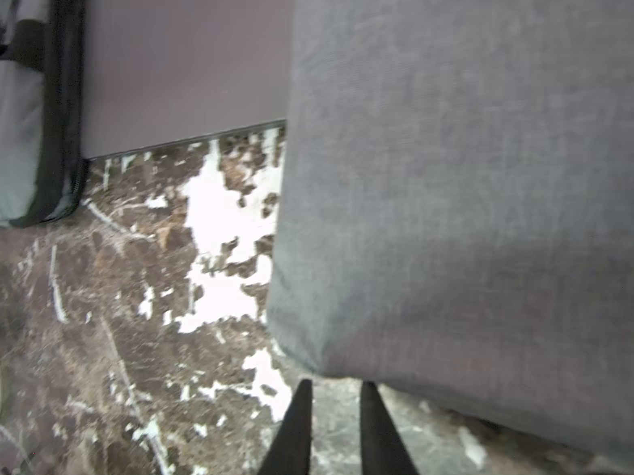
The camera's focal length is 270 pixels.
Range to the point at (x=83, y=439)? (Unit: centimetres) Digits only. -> 24.2
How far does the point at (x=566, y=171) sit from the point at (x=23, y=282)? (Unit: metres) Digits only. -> 0.446
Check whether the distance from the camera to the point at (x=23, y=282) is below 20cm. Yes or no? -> No.
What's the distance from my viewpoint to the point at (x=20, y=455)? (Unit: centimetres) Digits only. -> 29.9
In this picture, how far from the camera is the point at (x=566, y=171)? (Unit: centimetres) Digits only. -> 6.7
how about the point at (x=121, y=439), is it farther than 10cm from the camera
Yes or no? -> Yes.
